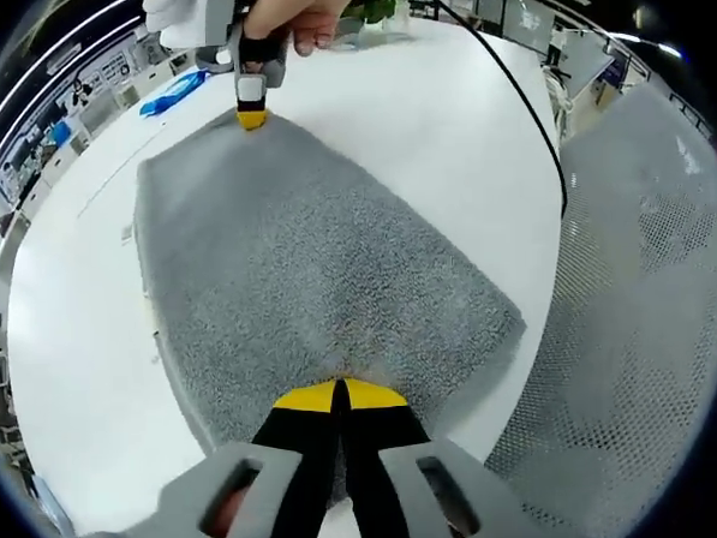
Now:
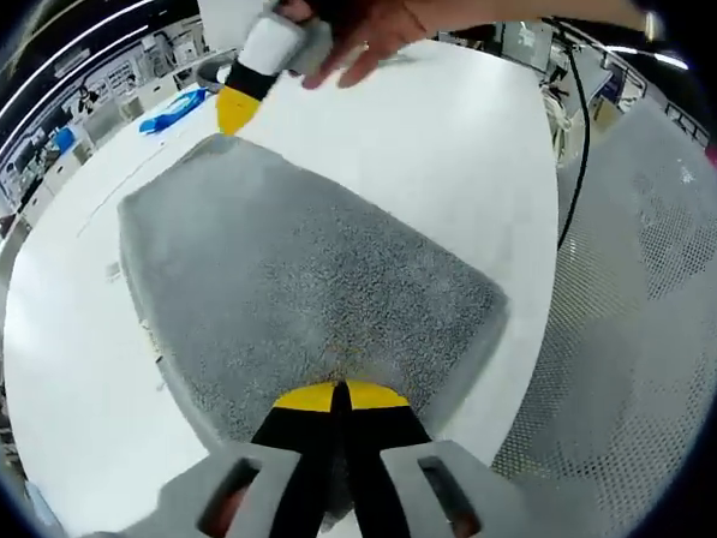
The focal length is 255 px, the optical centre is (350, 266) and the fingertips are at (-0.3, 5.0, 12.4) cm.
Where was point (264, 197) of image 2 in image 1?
[278, 174]
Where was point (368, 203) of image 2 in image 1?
[389, 193]
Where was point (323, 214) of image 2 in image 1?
[339, 200]
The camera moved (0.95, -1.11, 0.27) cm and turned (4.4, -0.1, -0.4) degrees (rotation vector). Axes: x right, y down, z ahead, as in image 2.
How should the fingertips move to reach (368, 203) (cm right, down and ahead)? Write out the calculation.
Same point in image 1: (389, 193)
Lens distortion: too large to triangulate
Depth by eye ≈ 20.0 cm
Right of the camera = (x − centre x) × depth ÷ focal length = (368 − 350) × 20.0 ÷ 255 = 1.4 cm
Down from the camera = (y − centre y) × depth ÷ focal length = (203 − 266) × 20.0 ÷ 255 = -4.9 cm
Offset = (right, down, depth) − fingertips = (1.4, -4.9, 20.0) − (-0.3, 5.0, 12.4) = (1.7, -9.9, 7.6) cm
Between the fingers? no
